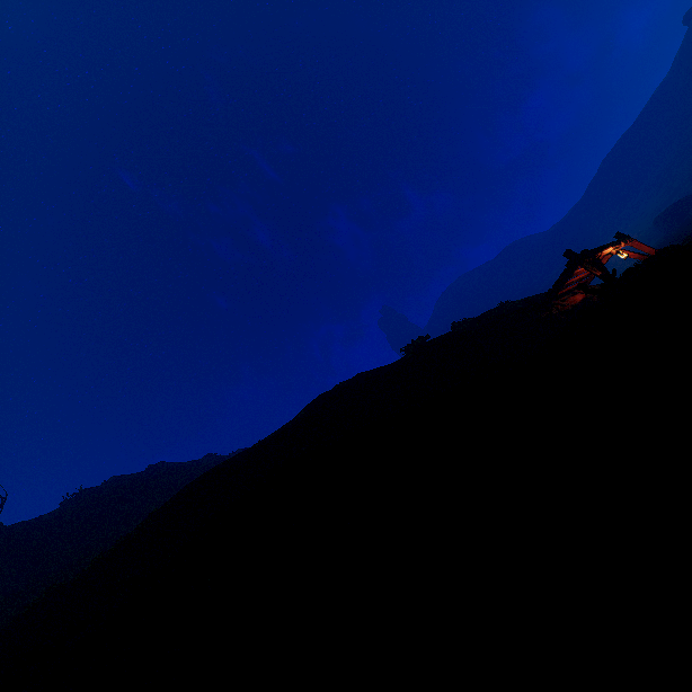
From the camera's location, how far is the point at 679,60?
248 ft

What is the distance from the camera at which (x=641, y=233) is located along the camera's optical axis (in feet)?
187

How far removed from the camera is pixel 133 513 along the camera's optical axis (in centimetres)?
2630

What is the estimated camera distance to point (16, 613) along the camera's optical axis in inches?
531

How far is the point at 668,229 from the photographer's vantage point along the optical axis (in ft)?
158

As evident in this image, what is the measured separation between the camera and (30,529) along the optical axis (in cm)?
2564

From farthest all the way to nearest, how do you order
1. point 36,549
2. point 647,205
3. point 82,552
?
1. point 647,205
2. point 36,549
3. point 82,552

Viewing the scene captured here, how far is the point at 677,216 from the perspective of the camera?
46.7 m

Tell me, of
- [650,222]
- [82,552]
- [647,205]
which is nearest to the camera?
[82,552]

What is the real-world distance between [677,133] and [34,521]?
120450 mm

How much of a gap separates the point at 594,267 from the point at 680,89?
104731mm

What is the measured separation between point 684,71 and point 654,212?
3588cm

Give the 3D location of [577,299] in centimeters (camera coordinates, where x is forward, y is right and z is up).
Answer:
(1443, 938, 189)

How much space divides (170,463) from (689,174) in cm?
8670

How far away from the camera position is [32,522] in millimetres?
26553

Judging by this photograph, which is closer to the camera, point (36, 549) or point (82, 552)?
point (82, 552)

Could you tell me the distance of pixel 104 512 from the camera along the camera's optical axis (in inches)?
1050

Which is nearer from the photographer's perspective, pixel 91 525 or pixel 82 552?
pixel 82 552

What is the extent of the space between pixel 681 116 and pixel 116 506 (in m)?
118

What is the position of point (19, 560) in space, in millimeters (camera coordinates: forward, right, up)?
(23416, -20858, -13755)

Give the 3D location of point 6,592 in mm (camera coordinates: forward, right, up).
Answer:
(20958, -19433, -14113)

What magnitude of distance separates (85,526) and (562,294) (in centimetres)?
3227
